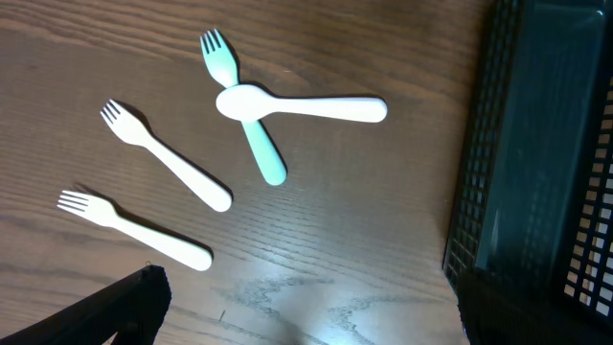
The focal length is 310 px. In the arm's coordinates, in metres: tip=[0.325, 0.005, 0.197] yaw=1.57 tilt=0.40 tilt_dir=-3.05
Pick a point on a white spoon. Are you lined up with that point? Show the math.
White spoon: pixel (245, 103)
Spot straight below the gripper: (316, 195)
Error right in the image: about -0.067 m
Error up in the image: about 0.086 m
Image right, in the arm's axes = (cos(yaw), sin(yaw)) = (cos(1.57), sin(1.57)) = (0.001, 1.000)
Image up, in the arm's axes = (-sin(yaw), cos(yaw)) = (-1.000, 0.001)
Move = error right * image right + error up * image up = -0.067 * (0.001, 1.000) + 0.086 * (-1.000, 0.001) = (-0.086, -0.067) m
New position = tip + move = (0.325, 0.005) + (-0.086, -0.067) = (0.239, -0.062) m
Length of the move = sqrt((-0.086)^2 + (-0.067)^2) = 0.109 m
Lined up (within 0.02 m)? 0.109 >= 0.02, so no
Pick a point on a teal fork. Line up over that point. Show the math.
Teal fork: pixel (220, 61)
Spot straight below the gripper: (316, 195)
Error right in the image: about -0.090 m
Error up in the image: about 0.125 m
Image right, in the arm's axes = (cos(yaw), sin(yaw)) = (cos(1.57), sin(1.57)) = (0.001, 1.000)
Image up, in the arm's axes = (-sin(yaw), cos(yaw)) = (-1.000, 0.001)
Move = error right * image right + error up * image up = -0.090 * (0.001, 1.000) + 0.125 * (-1.000, 0.001) = (-0.125, -0.090) m
New position = tip + move = (0.325, 0.005) + (-0.125, -0.090) = (0.200, -0.085) m
Length of the move = sqrt((-0.125)^2 + (-0.090)^2) = 0.154 m
Already lined up (within 0.02 m)? 0.154 >= 0.02, so no
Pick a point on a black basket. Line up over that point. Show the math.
Black basket: pixel (531, 229)
Spot straight below the gripper: (316, 195)
Error right in the image: about 0.200 m
Error up in the image: about -0.028 m
Image right, in the arm's axes = (cos(yaw), sin(yaw)) = (cos(1.57), sin(1.57)) = (0.001, 1.000)
Image up, in the arm's axes = (-sin(yaw), cos(yaw)) = (-1.000, 0.001)
Move = error right * image right + error up * image up = 0.200 * (0.001, 1.000) + (-0.028) * (-1.000, 0.001) = (0.028, 0.200) m
New position = tip + move = (0.325, 0.005) + (0.028, 0.200) = (0.353, 0.205) m
Length of the move = sqrt(0.028^2 + 0.200^2) = 0.202 m
Already lined up (within 0.02 m)? 0.202 >= 0.02, so no
